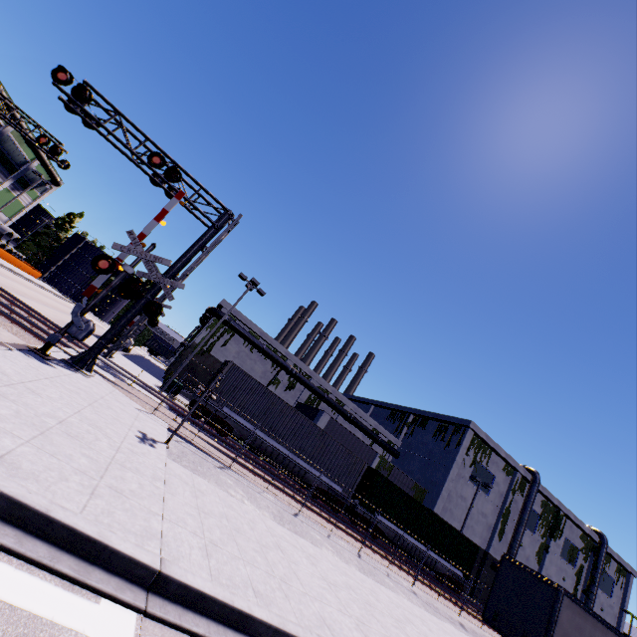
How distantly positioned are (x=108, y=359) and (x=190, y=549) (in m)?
17.4

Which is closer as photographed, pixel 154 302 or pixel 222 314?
pixel 154 302

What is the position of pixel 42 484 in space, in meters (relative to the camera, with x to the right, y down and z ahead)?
(-3.72, 2.23, 4.29)

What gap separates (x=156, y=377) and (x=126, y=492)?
27.0 m

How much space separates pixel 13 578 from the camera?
3143mm

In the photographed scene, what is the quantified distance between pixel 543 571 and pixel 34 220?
109479 mm

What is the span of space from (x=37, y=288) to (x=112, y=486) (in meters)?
45.5

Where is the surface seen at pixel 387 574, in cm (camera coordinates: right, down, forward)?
(343, 1272, 1580)

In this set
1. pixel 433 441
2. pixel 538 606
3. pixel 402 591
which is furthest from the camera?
pixel 433 441

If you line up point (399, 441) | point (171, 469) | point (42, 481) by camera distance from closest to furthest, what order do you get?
1. point (42, 481)
2. point (171, 469)
3. point (399, 441)

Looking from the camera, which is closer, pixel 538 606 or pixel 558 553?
pixel 538 606

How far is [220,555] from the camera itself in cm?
571

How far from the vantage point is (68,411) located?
7.32 m

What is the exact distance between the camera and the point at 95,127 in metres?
13.3

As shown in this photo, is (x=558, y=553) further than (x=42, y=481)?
Yes

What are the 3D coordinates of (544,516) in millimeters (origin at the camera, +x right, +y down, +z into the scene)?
(29748, 25956, 41844)

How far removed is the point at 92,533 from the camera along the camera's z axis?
3.98 meters

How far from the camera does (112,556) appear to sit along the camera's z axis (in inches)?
159

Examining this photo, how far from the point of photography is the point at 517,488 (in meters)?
39.6

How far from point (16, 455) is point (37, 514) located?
1.24 meters

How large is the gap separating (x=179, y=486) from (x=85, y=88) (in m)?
14.7

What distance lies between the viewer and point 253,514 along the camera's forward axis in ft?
31.1

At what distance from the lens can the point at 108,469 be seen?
5.99 m
